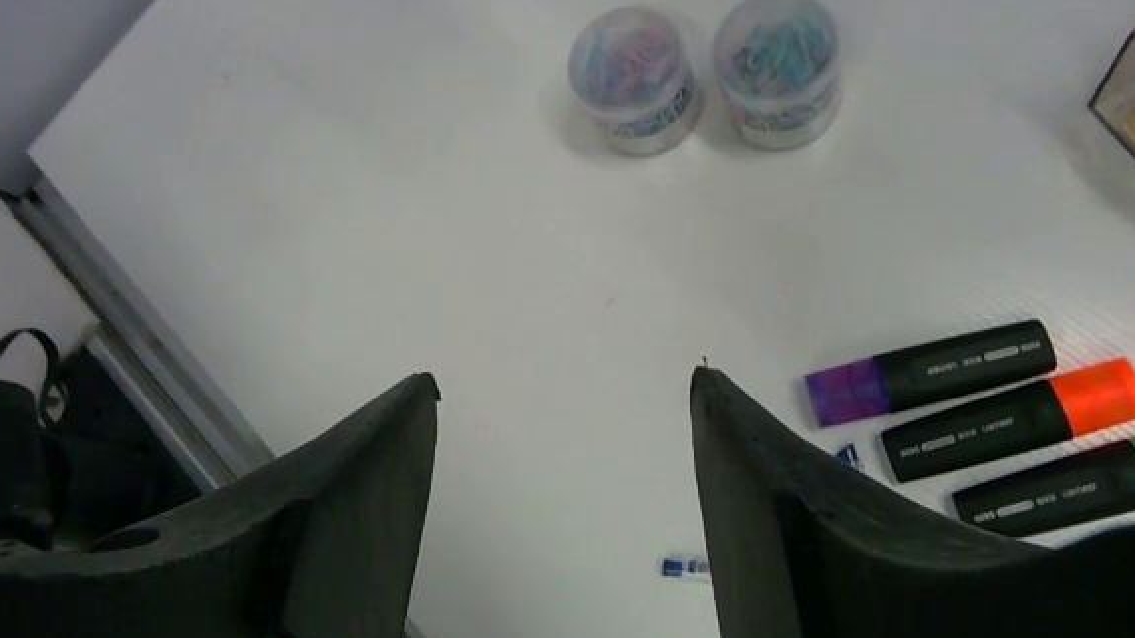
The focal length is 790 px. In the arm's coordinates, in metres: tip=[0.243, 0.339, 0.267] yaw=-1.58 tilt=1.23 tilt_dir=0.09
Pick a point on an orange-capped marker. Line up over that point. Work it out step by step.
Orange-capped marker: pixel (1078, 402)
Where the gripper would land: (726, 491)
Gap right in the image ≈ 0.149 m
Gap up in the image ≈ 0.028 m
Image right, in the arm's axes = (cos(yaw), sin(yaw)) = (cos(-1.58), sin(-1.58)) = (-0.009, -1.000)
Image up, in the arm's axes = (-sin(yaw), cos(yaw)) = (1.000, -0.009)
Move = gap right × image right + gap up × image up = 0.149 × (-0.009, -1.000) + 0.028 × (1.000, -0.009) = (0.027, -0.149) m
Goal = tip + move = (0.243, 0.339) + (0.027, -0.149) = (0.270, 0.190) m
Distance to move = √(0.027² + (-0.149)²) = 0.151 m
Already lined up (within 0.02 m)? 0.151 ≥ 0.02, so no
